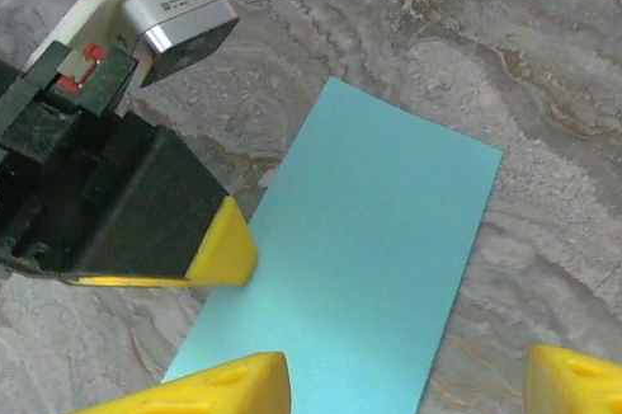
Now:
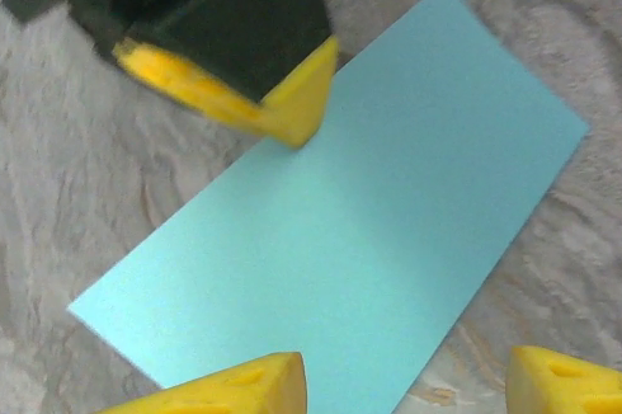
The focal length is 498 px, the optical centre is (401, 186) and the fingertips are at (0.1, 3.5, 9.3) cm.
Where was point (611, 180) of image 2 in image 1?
[514, 185]
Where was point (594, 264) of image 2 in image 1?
[517, 268]
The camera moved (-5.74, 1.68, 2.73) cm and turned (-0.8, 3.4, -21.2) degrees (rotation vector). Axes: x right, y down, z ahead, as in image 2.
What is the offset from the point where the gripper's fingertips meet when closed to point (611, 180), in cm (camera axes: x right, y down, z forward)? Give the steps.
Same point in image 1: (514, 185)
Lens distortion: small
Corrected for the turn = (514, 185) rotated by (0.8, -3.4, 21.2) degrees = (478, 213)
Parallax in x = 478 - 611 = -133 px
Pixels from centre = 478 - 401 = 77 px
Depth = (focal length × move right - pixels from centre × move ahead) / parallax = (498 × (-5.74) - 77 × 2.73) / (-133) = (-2858.52 - 210.21) / (-133) = -3068.73 / (-133) = 23.1 cm
Right of the camera = (x - centre x) × depth / focal length = (611 - 401) × 23.1 / 498 = 9.7 cm
Down from the camera = (y - centre y) × depth / focal length = (180 - 186) × 23.1 / 498 = -0.3 cm
From the fingertips = (right, down, depth) - fingertips = (9.7, -0.3, 23.1) - (0.1, 3.5, 9.3) = (9.6, -3.8, 13.8) cm
Between the fingers? no
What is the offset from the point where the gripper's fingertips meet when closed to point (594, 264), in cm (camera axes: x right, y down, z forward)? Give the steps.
Same point in image 1: (517, 268)
Lens distortion: small
Corrected for the turn = (517, 268) rotated by (0.8, -3.4, 21.2) degrees = (451, 291)
Parallax in x = 451 - 594 = -143 px
Pixels from centre = 451 - 401 = 50 px
Depth = (focal length × move right - pixels from centre × move ahead) / parallax = (498 × (-5.74) - 50 × 2.73) / (-143) = (-2858.52 - 136.5) / (-143) = -2995.02 / (-143) = 20.9 cm
Right of the camera = (x - centre x) × depth / focal length = (594 - 401) × 20.9 / 498 = 8.1 cm
Down from the camera = (y - centre y) × depth / focal length = (264 - 186) × 20.9 / 498 = 3.3 cm
From the fingertips = (right, down, depth) - fingertips = (8.1, 3.3, 20.9) - (0.1, 3.5, 9.3) = (8.0, -0.2, 11.6) cm
Between the fingers? no
